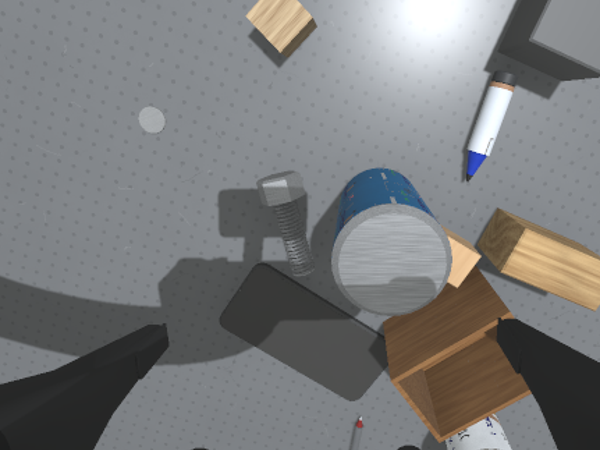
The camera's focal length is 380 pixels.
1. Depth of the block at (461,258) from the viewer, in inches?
11.2 in.
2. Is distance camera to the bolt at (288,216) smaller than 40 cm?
Yes.
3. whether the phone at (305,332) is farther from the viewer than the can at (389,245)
Yes.
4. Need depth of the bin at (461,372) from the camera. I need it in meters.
0.321 m.
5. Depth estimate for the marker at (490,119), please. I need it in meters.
0.263 m.
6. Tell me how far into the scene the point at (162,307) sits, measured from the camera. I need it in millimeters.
374 mm.
